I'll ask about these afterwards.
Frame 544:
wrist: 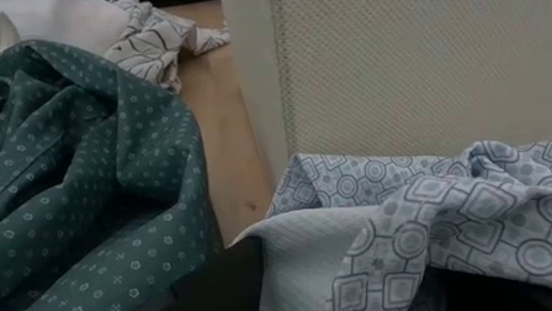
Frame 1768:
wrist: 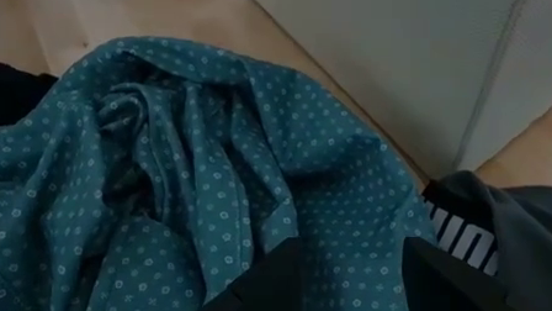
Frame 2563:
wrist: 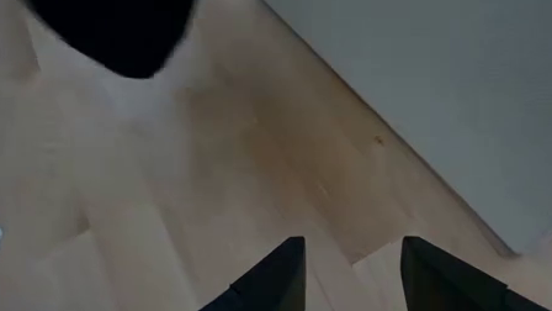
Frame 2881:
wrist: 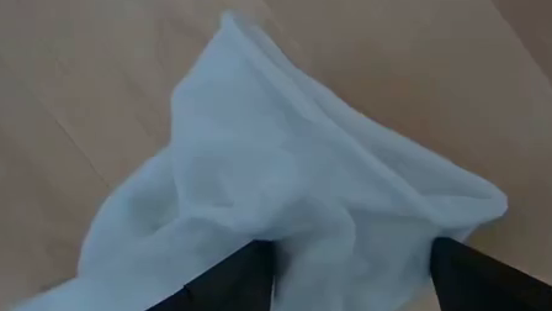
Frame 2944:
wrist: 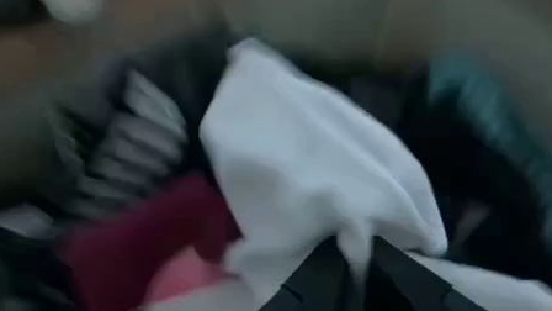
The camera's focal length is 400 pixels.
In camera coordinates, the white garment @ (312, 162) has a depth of 11.0 cm.
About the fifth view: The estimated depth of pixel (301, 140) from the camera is 11.5 cm.
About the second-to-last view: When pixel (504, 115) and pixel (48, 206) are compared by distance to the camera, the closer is pixel (504, 115).
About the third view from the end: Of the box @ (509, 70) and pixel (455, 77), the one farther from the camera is pixel (455, 77).
